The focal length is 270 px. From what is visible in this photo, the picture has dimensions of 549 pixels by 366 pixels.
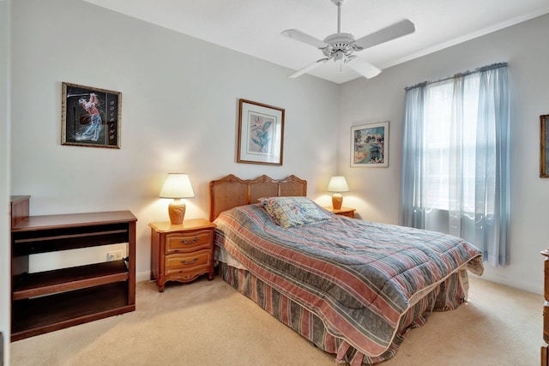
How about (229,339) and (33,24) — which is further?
(33,24)

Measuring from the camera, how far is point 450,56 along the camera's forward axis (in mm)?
3238

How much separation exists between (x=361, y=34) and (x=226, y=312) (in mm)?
3168

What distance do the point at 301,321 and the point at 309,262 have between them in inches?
17.1

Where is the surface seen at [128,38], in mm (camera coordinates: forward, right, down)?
(2713, -1495, -1482)

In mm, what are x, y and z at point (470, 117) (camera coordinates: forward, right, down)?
(3061, 2261, -752)

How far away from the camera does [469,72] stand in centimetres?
305

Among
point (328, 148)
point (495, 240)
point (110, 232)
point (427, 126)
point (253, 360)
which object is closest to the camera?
point (253, 360)

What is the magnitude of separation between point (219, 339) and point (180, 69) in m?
2.76

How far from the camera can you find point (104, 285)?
2551 millimetres

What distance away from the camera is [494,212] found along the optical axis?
2850 millimetres

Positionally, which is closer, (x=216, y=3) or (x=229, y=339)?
(x=229, y=339)

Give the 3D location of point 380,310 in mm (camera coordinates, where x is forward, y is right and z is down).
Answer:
(1471, 587, 708)

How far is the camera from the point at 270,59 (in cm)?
368

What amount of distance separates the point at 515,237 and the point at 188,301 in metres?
3.40

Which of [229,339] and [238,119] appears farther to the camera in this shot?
[238,119]

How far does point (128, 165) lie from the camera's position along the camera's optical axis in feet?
8.99

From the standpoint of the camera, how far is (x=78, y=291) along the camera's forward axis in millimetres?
2432

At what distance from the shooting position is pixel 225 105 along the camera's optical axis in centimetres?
336

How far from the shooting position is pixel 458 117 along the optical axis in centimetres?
314

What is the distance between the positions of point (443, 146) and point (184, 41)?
11.0 feet

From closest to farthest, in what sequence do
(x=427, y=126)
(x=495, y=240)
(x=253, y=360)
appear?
(x=253, y=360) < (x=495, y=240) < (x=427, y=126)

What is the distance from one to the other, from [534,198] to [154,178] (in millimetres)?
3950
